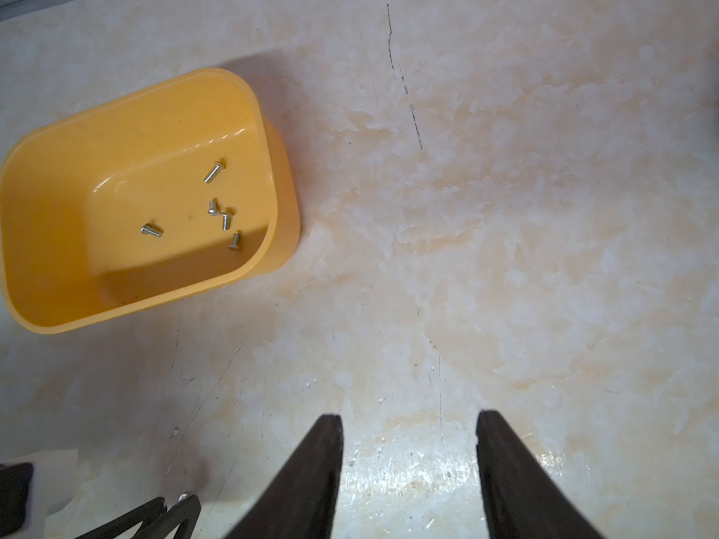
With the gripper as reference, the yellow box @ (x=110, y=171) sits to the left.
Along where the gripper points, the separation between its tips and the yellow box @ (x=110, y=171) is 252 millimetres.
